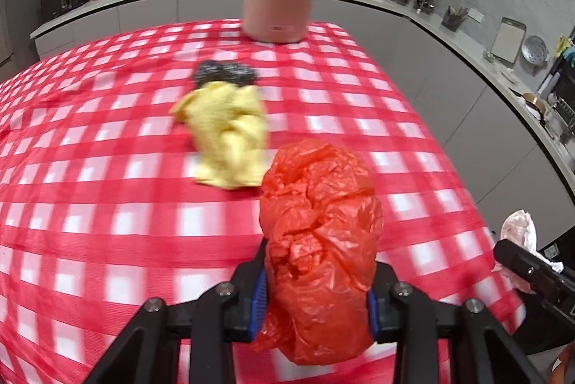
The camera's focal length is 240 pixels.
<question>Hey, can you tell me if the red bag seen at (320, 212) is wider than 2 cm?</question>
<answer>yes</answer>
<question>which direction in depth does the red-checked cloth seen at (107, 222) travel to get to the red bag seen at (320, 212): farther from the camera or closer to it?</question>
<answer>closer</answer>
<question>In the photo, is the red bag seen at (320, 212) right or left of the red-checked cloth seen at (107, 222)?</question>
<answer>right</answer>
